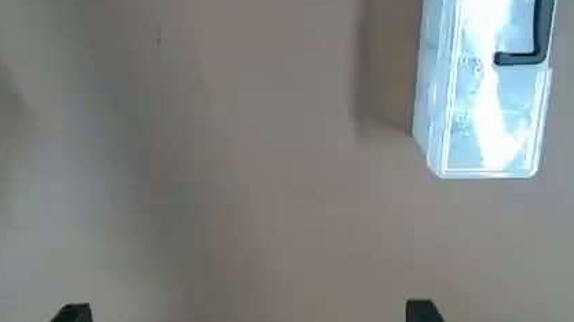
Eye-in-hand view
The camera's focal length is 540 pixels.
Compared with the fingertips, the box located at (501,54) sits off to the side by 214 mm right.
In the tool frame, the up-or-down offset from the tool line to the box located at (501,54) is 74 mm up.
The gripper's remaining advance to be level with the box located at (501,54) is 360 mm.
